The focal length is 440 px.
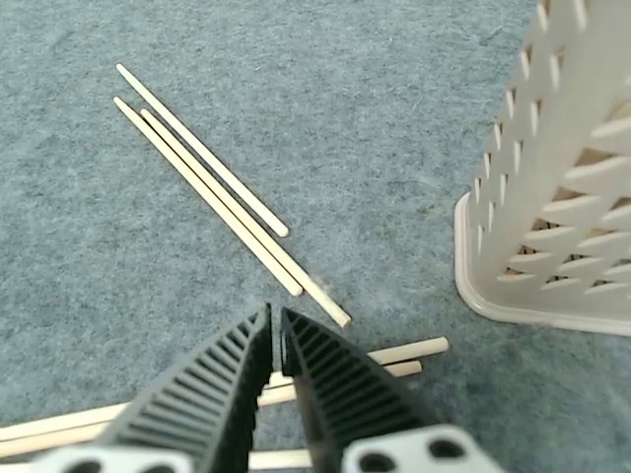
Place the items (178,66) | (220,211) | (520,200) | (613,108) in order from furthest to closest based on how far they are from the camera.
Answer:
(178,66) > (220,211) > (520,200) > (613,108)

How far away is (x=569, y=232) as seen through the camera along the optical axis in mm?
139

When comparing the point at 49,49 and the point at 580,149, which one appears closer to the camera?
the point at 580,149

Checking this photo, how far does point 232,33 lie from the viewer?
312mm

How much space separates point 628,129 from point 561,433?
0.366 ft

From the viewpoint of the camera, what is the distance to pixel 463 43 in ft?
0.952

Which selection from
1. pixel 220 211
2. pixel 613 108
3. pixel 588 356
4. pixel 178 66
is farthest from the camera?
pixel 178 66

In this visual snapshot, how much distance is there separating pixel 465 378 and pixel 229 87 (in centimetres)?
21.3

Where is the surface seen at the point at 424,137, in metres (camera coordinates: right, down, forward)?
(0.060, -0.055, 0.244)

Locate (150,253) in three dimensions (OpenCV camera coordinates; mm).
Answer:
(-78, 7, 211)

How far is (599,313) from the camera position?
0.584 ft

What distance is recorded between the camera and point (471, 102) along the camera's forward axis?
0.845ft

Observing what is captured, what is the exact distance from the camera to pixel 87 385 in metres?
0.179

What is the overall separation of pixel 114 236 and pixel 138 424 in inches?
6.08

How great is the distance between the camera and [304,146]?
0.805 ft

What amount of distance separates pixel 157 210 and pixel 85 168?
5.5cm

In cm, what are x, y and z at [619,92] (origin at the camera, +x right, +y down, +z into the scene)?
(6.9, -3.3, 10.1)

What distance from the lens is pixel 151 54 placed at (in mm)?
302

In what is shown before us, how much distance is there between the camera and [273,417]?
0.553ft

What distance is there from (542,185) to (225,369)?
10.1 cm

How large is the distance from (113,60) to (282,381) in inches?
9.83

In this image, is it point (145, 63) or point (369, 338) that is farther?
point (145, 63)

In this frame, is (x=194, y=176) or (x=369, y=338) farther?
(x=194, y=176)
